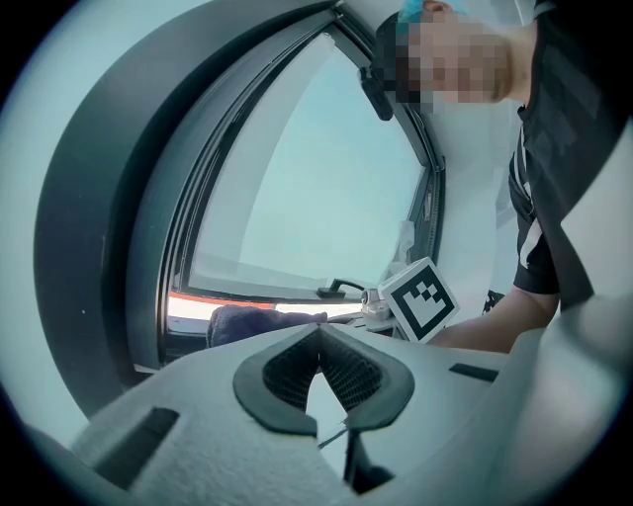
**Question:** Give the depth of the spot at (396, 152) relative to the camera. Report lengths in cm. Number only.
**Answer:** 50

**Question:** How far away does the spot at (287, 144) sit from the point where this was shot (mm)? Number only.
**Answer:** 284

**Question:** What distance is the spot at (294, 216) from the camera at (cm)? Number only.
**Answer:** 35

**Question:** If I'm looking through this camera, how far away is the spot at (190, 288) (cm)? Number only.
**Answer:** 22

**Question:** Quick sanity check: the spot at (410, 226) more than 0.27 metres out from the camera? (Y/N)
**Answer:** Y

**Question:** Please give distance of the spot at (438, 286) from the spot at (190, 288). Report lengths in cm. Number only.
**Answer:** 36

